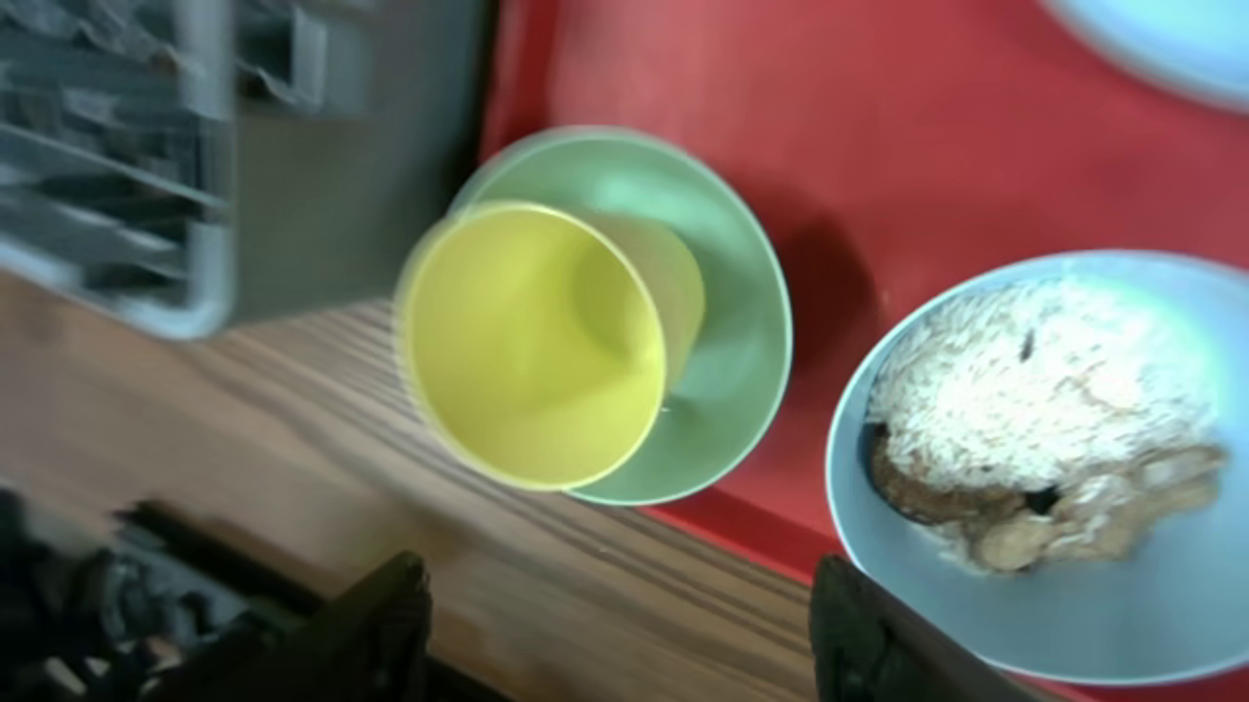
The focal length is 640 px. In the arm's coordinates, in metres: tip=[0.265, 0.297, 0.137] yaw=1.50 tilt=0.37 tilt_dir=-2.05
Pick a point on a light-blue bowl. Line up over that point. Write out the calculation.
Light-blue bowl: at (1138, 623)
Where the gripper would land: (751, 351)
Gap right in the picture ≈ 0.117 m
Gap up in the picture ≈ -0.065 m
Picture right, in the arm's axes = (cos(yaw), sin(yaw)) = (cos(1.50), sin(1.50)) = (0.071, 0.997)
Picture up, in the arm's axes = (-sin(yaw), cos(yaw)) = (-0.997, 0.071)
Move = gap right × picture right + gap up × picture up = 0.117 × (0.071, 0.997) + (-0.065) × (-0.997, 0.071) = (0.073, 0.112) m
New position = tip + move = (0.265, 0.297) + (0.073, 0.112) = (0.338, 0.409) m
Length of the move = √(0.073² + 0.112²) = 0.134 m
Lined up before the move (within 0.02 m)? 0.134 ≥ 0.02, so no
